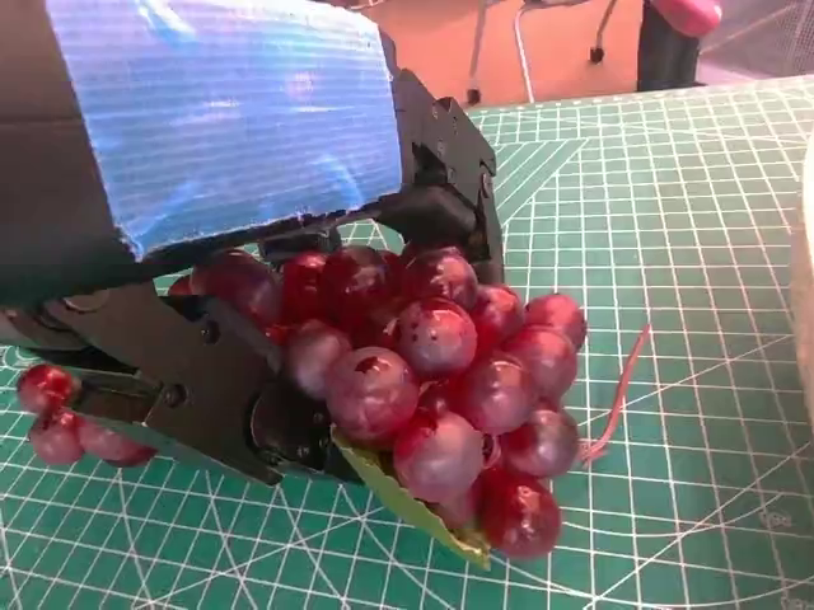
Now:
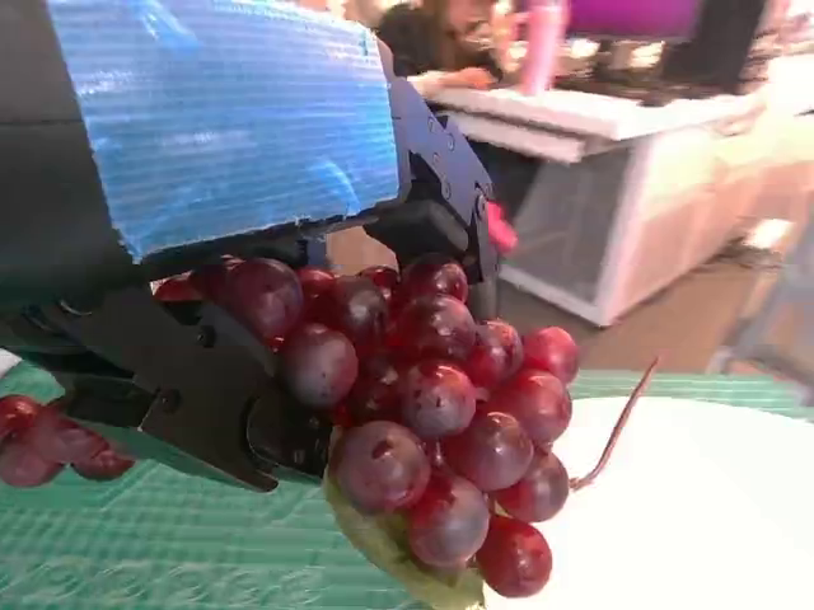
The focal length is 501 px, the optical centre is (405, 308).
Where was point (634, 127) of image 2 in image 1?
out of view
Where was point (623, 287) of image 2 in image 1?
out of view
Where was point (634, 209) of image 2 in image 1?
out of view
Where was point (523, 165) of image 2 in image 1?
out of view
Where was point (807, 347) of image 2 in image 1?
out of view
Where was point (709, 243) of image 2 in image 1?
out of view
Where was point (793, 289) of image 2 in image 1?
out of view
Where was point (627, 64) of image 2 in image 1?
out of view
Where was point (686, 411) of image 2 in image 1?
out of view
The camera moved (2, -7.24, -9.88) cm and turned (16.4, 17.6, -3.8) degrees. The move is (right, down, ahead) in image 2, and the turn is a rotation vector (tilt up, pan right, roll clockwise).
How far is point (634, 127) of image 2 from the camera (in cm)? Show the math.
Match in image 1: out of view, so can't triangulate
Estimated depth ≈ 133.0 cm
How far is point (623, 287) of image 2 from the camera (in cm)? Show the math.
Match in image 1: out of view, so can't triangulate
Estimated depth ≈ 179.9 cm
